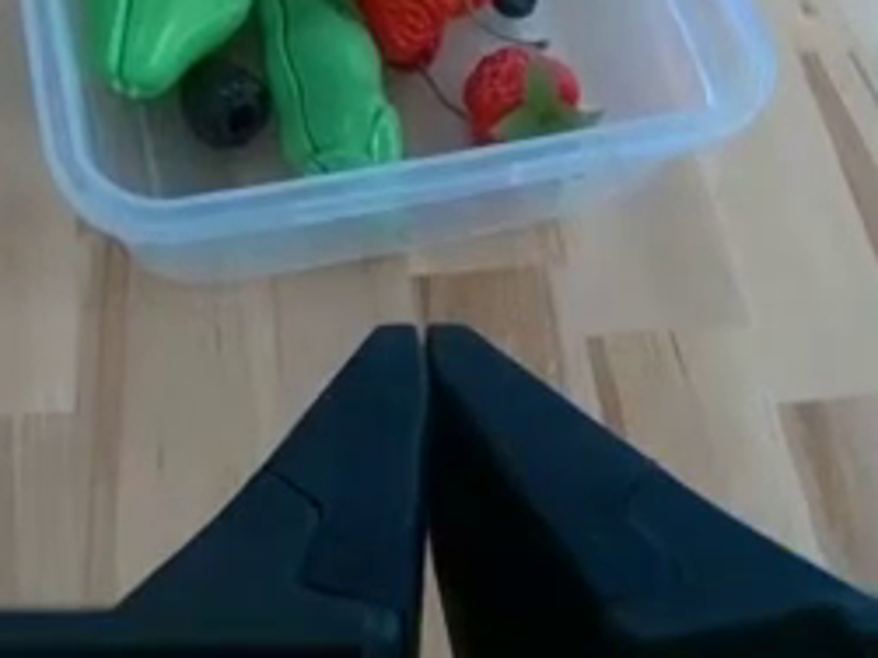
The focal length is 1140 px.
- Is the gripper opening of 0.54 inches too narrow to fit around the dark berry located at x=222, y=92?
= yes
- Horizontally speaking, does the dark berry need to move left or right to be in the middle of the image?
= right
